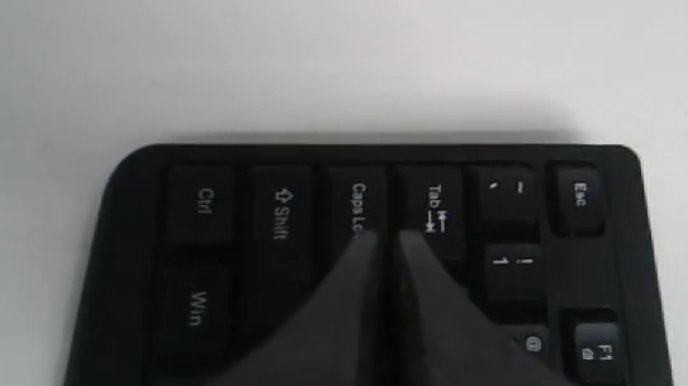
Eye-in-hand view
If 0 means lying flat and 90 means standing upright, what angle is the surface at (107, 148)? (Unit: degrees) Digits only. 0
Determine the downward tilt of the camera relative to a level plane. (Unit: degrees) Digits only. 77
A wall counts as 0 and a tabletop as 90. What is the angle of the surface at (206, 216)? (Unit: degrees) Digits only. 83
